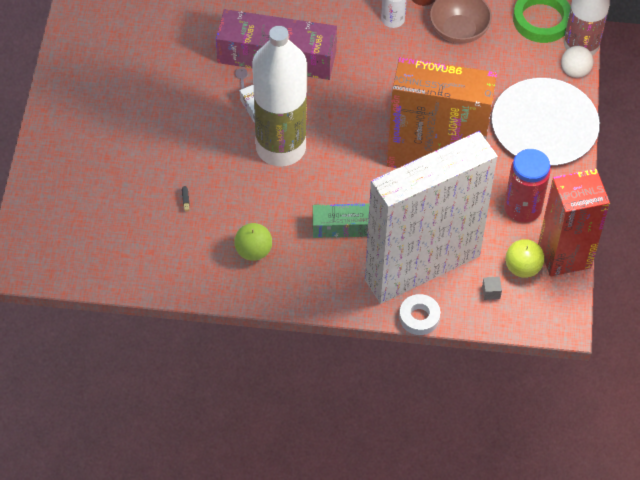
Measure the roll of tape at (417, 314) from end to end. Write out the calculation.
Physical size ~ 6.4 cm
Endpoints: (400, 314), (439, 314)
Apparent size = 439 - 400 = 39 px
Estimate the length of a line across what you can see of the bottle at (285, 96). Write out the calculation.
Physical size ~ 8.4 cm
Endpoints: (254, 96), (305, 96)
Apparent size = 305 - 254 = 51 px
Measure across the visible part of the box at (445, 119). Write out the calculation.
Physical size ~ 16.3 cm
Endpoints: (391, 111), (488, 126)
Apparent size = sqrt((488 - 391)**2 + (126 - 111)**2) = 98 px
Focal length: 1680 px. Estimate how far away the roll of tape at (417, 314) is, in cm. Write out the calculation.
Depth = focal length * physical size / apparent size = 1680 * 6.4 / 39 = 275.7 cm
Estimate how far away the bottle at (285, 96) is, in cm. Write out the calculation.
Depth = focal length * physical size / apparent size = 1680 * 8.4 / 51 = 276.7 cm
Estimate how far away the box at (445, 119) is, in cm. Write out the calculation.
Depth = focal length * physical size / apparent size = 1680 * 16.3 / 98 = 279.4 cm
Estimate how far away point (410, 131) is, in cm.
281.8
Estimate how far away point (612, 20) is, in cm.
426.7
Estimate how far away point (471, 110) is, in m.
2.737
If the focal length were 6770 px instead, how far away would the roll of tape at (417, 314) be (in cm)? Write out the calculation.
Depth = focal length * physical size / apparent size = 6770 * 6.4 / 39 = 1111.0 cm
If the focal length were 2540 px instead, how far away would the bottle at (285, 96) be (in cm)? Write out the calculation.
Depth = focal length * physical size / apparent size = 2540 * 8.4 / 51 = 418.4 cm
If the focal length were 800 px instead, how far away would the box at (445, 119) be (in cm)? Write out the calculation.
Depth = focal length * physical size / apparent size = 800 * 16.3 / 98 = 133.1 cm
